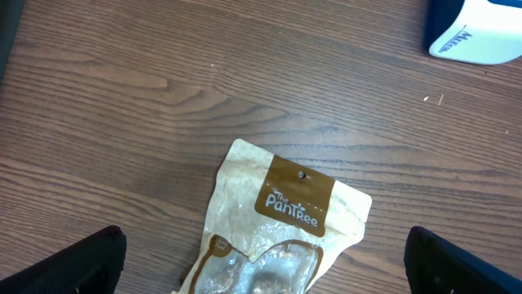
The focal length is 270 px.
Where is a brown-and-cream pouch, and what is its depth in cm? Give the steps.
Pixel: (287, 216)
Edges: (206, 215), (335, 259)
Span in the image = √((335 − 206)² + (259 − 215)²) = 136 px
Real span ≈ 13.5 cm
Distance = focal length × real span / span in the image = 270 × 13.5 / 136 = 26.8 cm
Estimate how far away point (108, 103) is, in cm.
28.0
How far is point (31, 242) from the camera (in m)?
0.268
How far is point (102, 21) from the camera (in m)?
0.287
